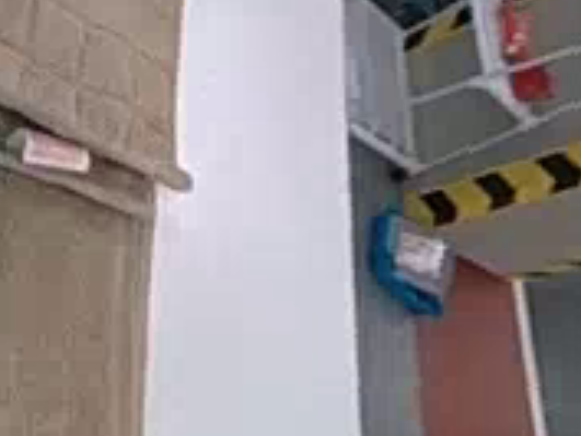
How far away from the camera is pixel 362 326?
6.540ft

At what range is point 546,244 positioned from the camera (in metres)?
2.536

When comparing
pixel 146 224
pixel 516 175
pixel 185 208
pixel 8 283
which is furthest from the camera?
pixel 516 175

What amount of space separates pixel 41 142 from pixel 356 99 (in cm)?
192.6

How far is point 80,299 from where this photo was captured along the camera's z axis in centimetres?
28.0

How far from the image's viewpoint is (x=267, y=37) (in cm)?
47.0

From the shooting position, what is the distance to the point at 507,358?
8.982 ft

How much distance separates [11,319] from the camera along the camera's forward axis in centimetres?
25.8

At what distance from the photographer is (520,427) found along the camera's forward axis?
104.45 inches

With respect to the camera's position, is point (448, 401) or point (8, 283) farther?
point (448, 401)

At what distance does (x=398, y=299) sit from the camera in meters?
2.161

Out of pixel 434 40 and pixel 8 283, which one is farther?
pixel 434 40

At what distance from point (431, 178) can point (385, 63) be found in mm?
411

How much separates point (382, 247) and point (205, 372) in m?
1.776

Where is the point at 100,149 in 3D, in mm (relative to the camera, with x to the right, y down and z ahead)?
(-79, -29, 288)

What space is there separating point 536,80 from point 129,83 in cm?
185.3

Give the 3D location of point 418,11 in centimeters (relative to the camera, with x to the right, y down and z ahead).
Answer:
(45.7, -75.5, 262.2)

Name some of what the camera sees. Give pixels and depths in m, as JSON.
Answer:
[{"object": "small white tag", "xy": [50, 152], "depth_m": 0.268}]
